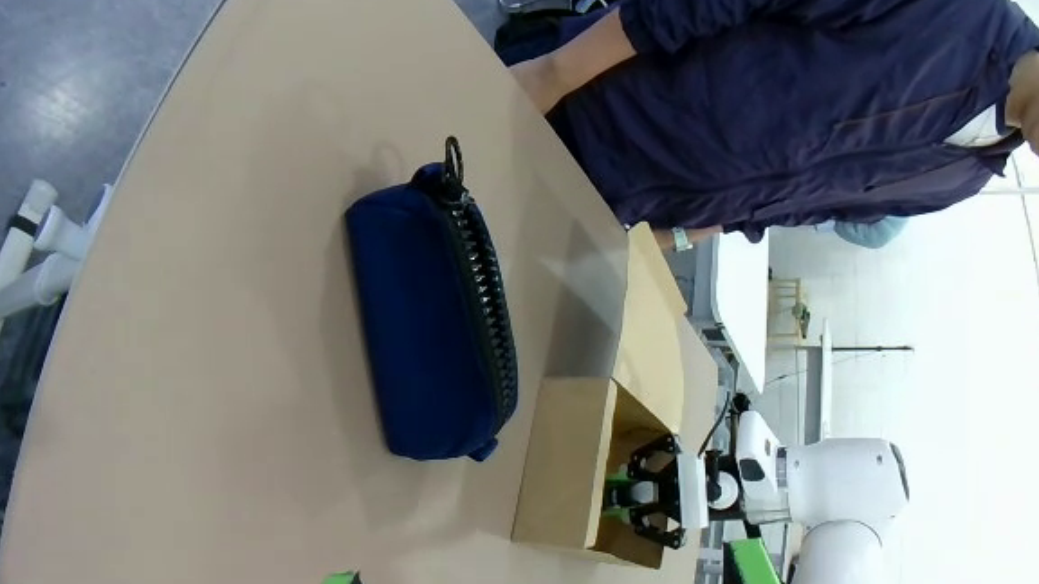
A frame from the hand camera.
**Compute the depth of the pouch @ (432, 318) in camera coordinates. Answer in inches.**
approximately 18.1in

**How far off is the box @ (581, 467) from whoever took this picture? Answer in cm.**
approximately 65.7cm

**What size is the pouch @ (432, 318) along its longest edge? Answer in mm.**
approximately 205mm

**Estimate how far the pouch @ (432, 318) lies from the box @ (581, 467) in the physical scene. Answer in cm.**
approximately 26.6cm

